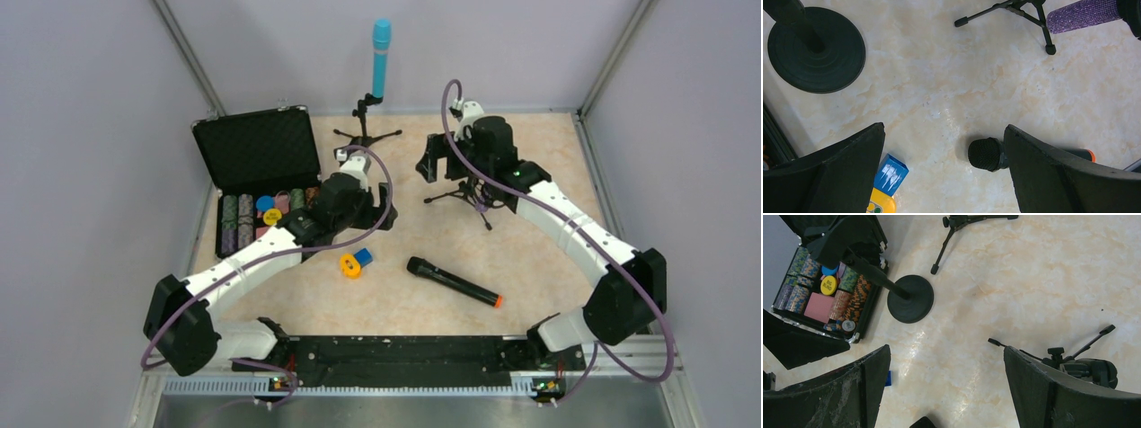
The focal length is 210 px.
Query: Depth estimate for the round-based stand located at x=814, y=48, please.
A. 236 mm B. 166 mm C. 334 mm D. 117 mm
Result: A
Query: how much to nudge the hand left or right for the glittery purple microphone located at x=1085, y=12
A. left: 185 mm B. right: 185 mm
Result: B
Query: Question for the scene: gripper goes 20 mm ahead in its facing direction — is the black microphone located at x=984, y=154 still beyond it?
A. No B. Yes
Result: B
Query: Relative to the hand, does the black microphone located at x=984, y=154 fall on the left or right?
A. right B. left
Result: A
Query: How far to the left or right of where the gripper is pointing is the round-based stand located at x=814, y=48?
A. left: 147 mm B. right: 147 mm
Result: A
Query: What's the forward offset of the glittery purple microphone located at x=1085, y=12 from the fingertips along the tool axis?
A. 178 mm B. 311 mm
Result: A
